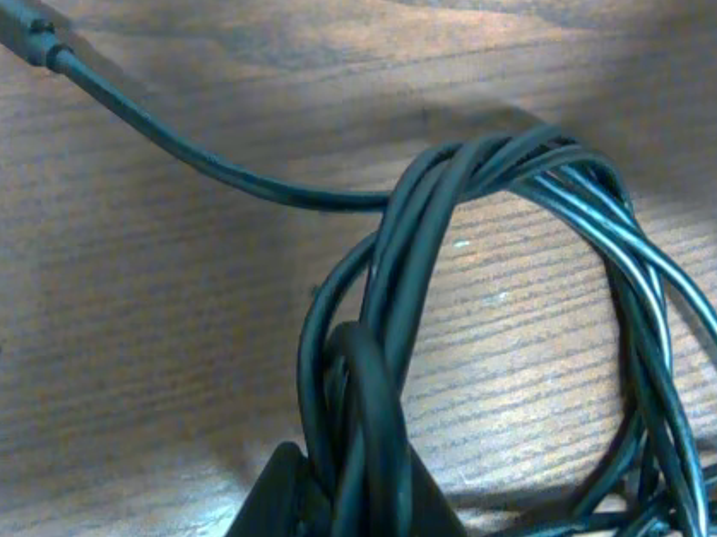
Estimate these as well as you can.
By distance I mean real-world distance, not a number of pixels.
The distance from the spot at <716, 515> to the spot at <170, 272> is 16.2 centimeters.
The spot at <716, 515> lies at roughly 15.5 centimeters from the camera.
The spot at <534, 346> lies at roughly 15.1 centimeters from the camera.
